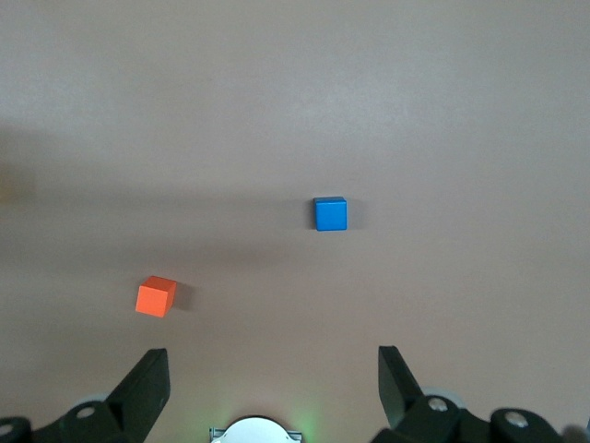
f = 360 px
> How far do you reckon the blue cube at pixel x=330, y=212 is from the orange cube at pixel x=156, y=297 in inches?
13.0 inches
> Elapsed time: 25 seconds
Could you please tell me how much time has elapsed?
The elapsed time is 25 seconds.
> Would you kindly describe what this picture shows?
The picture shows a blue cube and an orange cube resting on a plain, pale surface, with dark gripper parts visible along the bottom edge.
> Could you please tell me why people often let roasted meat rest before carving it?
Resting helps the meat keep its juices when it is carved.
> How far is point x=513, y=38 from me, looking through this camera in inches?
22.3 inches
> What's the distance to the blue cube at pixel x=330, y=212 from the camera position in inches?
22.7 inches
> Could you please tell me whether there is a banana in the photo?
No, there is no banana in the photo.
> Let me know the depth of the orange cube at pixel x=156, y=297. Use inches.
24.0 inches
